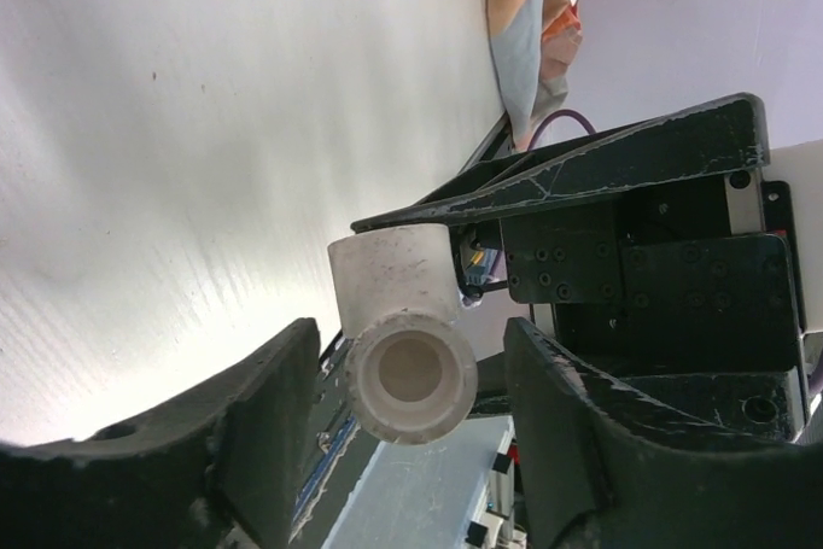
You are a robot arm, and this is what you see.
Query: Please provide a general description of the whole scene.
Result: Two dark gripper fingers extend from the bottom of the view, with a white pipe fitting positioned between them. A scratched black metal structure with screws occupies the right side, while a pale, marked surface fills much of the left. Some grey and orange fabric is visible near the top.
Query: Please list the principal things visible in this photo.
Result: Pipe fitting, gripper fingers, black metal frame, pale surface, fabric
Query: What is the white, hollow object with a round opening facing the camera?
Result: A pipe fitting
